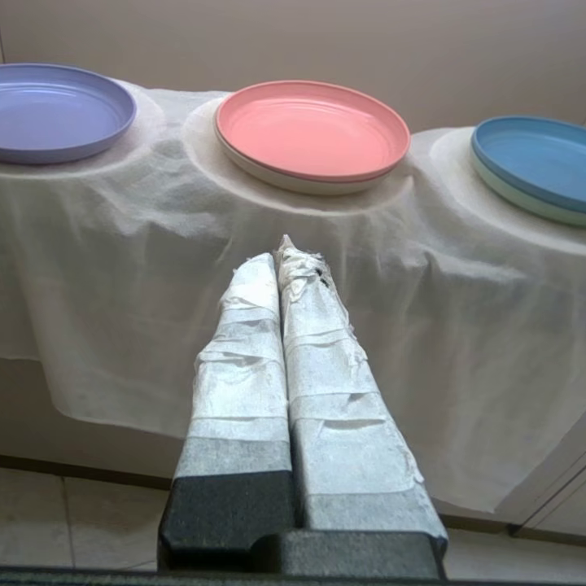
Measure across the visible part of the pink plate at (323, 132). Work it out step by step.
Physical size: about 19.6 cm
Edges: (218, 109), (406, 151)
Size in pixels = sqrt((406 - 218)^2 + (151 - 109)^2) = 193 px
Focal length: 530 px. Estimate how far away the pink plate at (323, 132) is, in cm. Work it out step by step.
Distance from the camera = focal length * physical size / size in pixels = 530 * 19.6 / 193 = 53.8 cm
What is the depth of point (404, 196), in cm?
50.7
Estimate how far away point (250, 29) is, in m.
0.67
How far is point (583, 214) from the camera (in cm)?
49.7
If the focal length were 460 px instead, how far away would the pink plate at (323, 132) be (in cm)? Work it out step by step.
Distance from the camera = focal length * physical size / size in pixels = 460 * 19.6 / 193 = 46.7 cm
